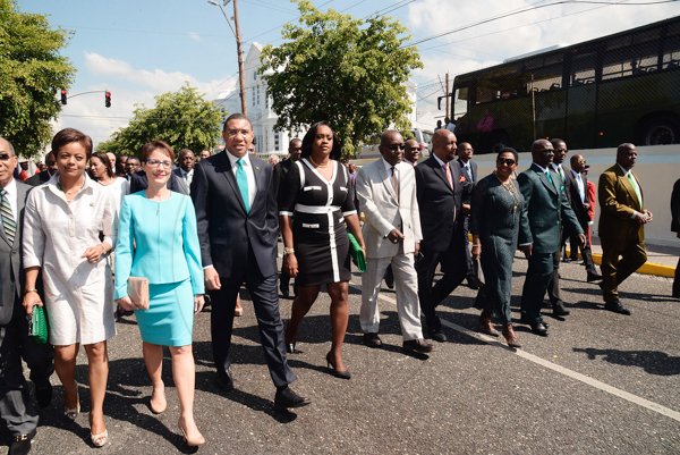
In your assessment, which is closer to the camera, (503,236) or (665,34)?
(503,236)

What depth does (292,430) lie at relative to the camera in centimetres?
306

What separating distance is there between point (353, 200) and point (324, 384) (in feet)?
4.94

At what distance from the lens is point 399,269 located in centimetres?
440

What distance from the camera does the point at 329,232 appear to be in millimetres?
3842

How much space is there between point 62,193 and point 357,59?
19.7 meters

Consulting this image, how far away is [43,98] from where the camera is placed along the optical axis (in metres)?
24.1

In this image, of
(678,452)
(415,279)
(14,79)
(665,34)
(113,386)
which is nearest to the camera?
(678,452)

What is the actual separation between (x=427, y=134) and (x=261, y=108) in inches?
1964

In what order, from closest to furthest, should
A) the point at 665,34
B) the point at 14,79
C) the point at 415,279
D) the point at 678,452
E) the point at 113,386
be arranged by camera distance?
the point at 678,452, the point at 113,386, the point at 415,279, the point at 665,34, the point at 14,79

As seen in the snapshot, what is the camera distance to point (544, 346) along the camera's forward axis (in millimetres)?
4617

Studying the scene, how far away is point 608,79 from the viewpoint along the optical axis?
1286 cm

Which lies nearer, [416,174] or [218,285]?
[218,285]

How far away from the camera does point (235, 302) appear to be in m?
3.59

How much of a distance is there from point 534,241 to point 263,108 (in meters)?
69.7

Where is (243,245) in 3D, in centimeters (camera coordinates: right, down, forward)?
(-68, 13, 338)

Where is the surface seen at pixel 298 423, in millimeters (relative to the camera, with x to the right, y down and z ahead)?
(-272, 1287, 3146)

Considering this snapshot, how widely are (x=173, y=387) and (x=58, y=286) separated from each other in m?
1.26

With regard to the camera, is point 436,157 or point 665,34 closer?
point 436,157

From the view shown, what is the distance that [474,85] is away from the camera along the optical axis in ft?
55.8

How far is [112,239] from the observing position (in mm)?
3004

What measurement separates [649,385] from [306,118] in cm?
1975

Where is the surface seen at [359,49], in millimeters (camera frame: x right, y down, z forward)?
(887, -7957, 21438)
